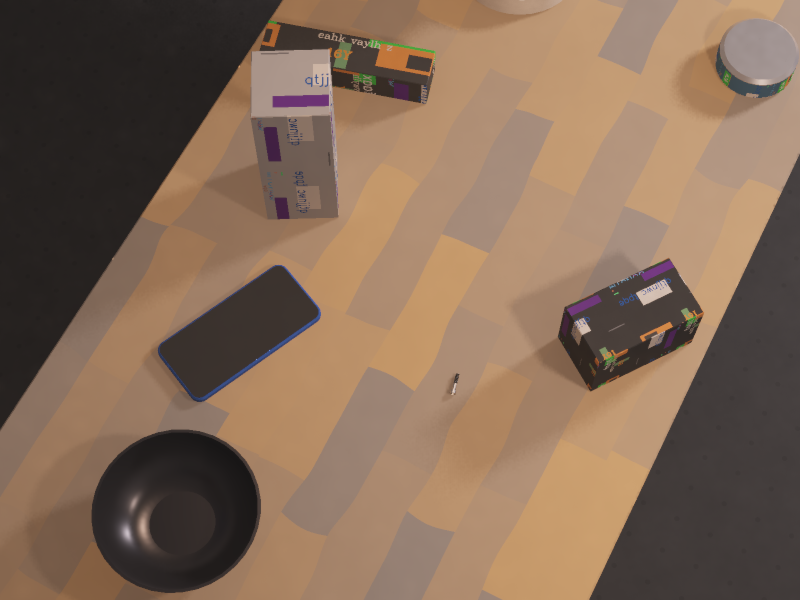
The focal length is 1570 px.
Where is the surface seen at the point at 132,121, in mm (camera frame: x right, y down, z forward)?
(-410, -274, 2407)

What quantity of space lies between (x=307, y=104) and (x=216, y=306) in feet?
0.82

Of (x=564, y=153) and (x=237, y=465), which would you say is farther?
(x=564, y=153)

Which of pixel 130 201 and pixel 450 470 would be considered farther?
pixel 130 201

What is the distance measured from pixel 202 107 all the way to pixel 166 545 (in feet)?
3.51

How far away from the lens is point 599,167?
1.66 meters

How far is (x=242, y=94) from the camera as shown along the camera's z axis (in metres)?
1.70

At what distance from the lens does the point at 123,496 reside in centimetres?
149.6

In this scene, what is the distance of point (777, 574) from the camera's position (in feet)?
6.94

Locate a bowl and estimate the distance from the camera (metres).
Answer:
(176, 511), 1.505 metres

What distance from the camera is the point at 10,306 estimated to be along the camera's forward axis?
2280 mm

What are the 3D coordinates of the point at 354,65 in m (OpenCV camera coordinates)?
(-0.048, -0.249, 1.670)

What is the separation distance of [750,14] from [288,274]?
59.7 centimetres

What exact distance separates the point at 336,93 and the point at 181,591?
57.5 cm

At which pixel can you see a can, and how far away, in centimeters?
(756, 58), 167.8 centimeters

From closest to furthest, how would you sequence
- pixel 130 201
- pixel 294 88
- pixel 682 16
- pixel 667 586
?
pixel 294 88, pixel 682 16, pixel 667 586, pixel 130 201

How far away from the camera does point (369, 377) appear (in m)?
1.56

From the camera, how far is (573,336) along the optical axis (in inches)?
60.24

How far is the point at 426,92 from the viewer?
1673 millimetres
